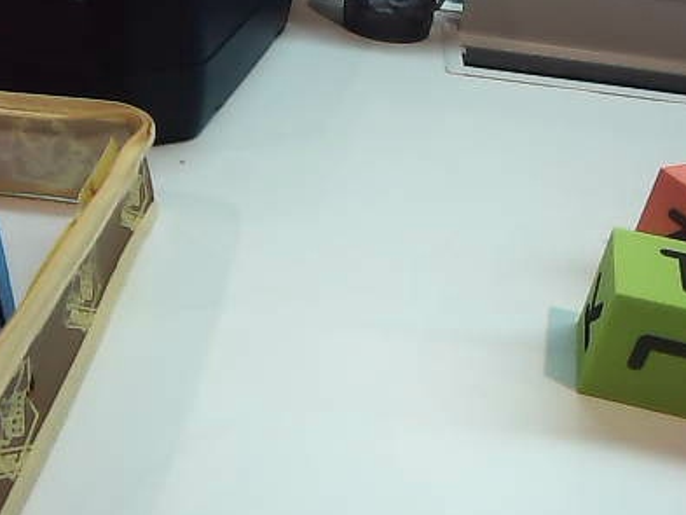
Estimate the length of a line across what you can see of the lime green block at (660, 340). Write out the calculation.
Physical size ≈ 6.9 cm
Opposite edges: (645, 406), (684, 241)
Size in pixels = sqrt((684 - 645)^2 + (406 - 241)^2) = 170 px
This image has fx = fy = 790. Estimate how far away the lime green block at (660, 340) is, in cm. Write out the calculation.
Depth = focal length * physical size / size in pixels = 790 * 6.9 / 170 = 32.1 cm
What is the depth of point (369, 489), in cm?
26.7
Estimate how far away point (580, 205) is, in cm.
45.1
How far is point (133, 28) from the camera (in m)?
0.399
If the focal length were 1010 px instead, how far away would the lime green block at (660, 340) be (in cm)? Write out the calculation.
Depth = focal length * physical size / size in pixels = 1010 * 6.9 / 170 = 41.0 cm
